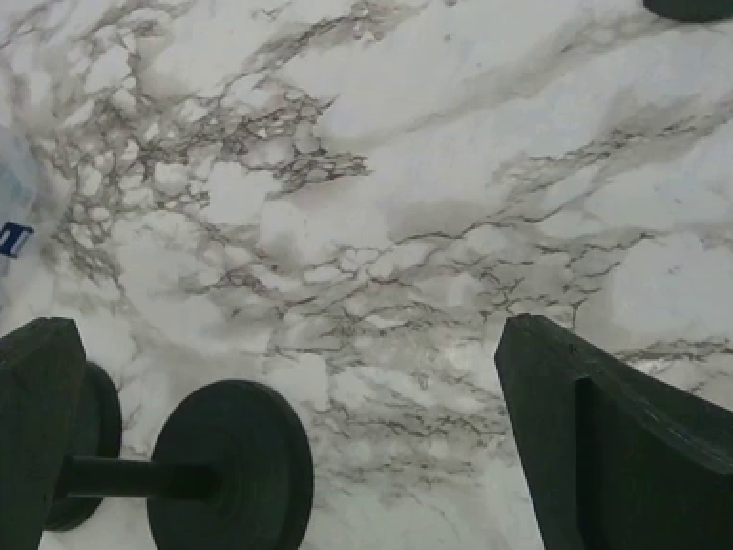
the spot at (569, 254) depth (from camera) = 13.0 inches
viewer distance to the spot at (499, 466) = 12.9 inches
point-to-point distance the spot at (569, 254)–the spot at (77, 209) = 15.1 inches
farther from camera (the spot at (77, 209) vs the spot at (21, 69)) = the spot at (21, 69)
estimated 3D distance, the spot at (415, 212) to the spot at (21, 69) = 18.7 inches
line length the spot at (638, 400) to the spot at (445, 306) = 10.3 inches
